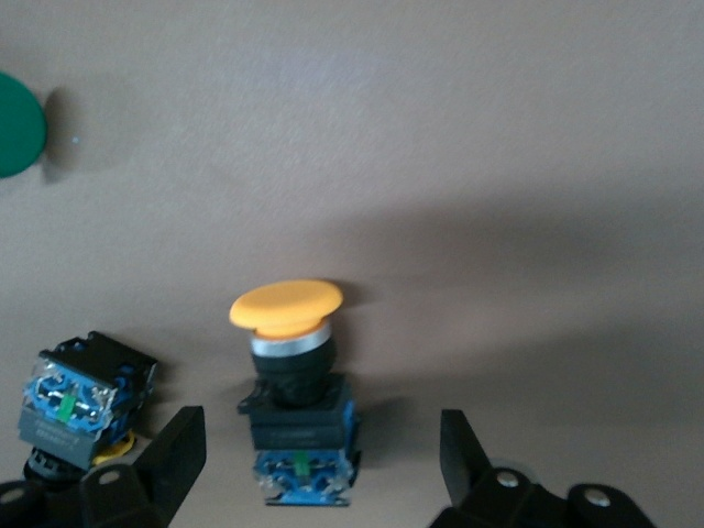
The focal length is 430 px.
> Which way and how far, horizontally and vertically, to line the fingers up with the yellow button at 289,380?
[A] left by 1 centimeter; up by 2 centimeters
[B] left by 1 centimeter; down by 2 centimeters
[A] left by 1 centimeter; up by 2 centimeters
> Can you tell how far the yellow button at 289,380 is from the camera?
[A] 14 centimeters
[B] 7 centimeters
[A] 14 centimeters
